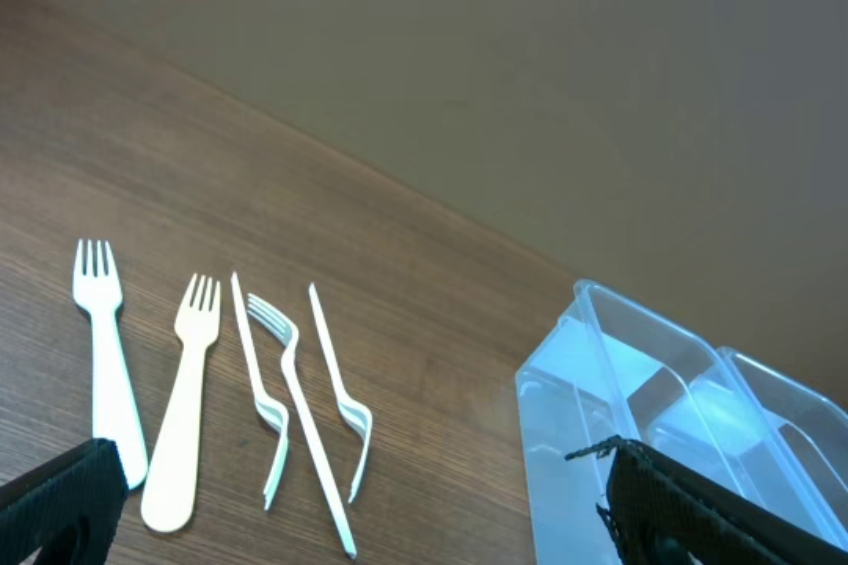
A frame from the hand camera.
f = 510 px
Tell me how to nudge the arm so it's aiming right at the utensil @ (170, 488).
9.1 cm to the left, then 11.5 cm down
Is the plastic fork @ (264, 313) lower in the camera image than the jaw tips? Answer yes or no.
No
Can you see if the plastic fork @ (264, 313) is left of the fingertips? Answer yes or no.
Yes
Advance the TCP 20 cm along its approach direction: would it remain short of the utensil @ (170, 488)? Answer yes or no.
No
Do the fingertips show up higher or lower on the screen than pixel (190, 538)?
Higher
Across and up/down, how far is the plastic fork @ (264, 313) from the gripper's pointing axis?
7.1 cm to the left, then 9.8 cm down
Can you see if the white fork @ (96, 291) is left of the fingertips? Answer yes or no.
Yes
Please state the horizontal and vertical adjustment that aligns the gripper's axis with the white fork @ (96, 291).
15.8 cm to the left, then 6.2 cm down
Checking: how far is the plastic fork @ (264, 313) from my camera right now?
34.6 cm
